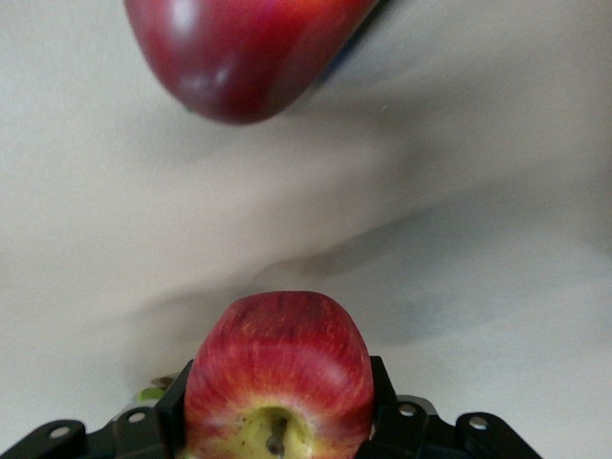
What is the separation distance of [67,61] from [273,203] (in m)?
0.09

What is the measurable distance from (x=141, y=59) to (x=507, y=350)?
221 millimetres

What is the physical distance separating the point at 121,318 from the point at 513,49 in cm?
21.6

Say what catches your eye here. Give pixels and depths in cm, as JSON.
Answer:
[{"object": "small red apple", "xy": [278, 368], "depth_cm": 11.6}]

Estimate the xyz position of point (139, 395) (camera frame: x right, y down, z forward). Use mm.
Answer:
(-102, 97, 220)

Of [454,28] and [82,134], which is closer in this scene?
[454,28]

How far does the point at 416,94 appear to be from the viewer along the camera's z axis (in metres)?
0.14

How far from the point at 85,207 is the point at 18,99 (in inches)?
1.88

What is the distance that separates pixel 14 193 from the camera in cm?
16.3

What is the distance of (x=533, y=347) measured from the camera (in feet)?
0.65

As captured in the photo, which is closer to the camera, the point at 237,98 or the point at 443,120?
the point at 237,98

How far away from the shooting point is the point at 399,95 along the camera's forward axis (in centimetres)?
13.8

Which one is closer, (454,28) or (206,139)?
(454,28)

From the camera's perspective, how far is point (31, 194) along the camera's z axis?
0.536 feet

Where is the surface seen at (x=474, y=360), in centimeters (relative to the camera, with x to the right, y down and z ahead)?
(9.2, 7.0, 20.3)

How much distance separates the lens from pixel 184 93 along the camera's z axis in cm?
9.8

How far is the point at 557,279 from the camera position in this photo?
17.5 centimetres

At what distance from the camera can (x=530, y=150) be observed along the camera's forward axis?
0.15 metres
